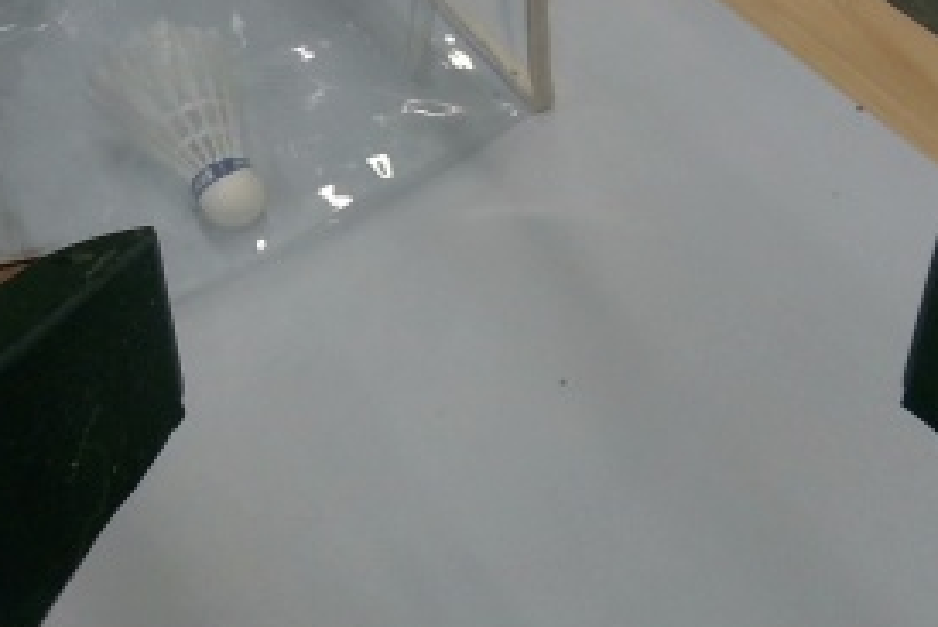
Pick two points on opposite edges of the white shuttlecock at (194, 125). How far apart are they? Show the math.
True span ≈ 4.8 cm
Endpoints: (159, 158), (235, 89)
Span in pixels = √((235 − 159)² + (158 − 89)²) = 103 px
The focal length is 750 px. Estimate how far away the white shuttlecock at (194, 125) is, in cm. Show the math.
Depth = focal length × true span ÷ span in pixels = 750 × 4.8 ÷ 103 = 35.0 cm
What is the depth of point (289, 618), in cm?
24.1
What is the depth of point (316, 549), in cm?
25.1
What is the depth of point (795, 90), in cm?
35.9
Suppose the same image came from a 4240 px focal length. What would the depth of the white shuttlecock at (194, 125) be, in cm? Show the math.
Depth = focal length × true span ÷ span in pixels = 4240 × 4.8 ÷ 103 = 197.6 cm
